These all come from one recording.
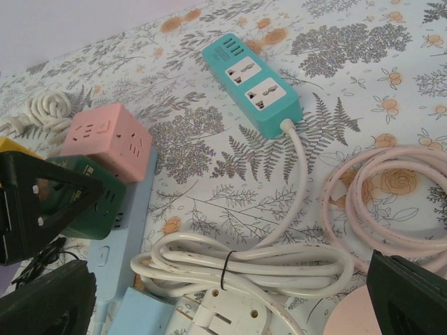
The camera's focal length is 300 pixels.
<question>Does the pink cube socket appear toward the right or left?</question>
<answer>left</answer>
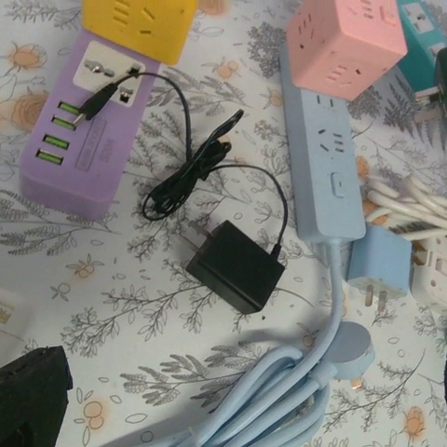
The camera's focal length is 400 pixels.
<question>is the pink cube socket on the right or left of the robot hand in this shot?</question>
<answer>right</answer>
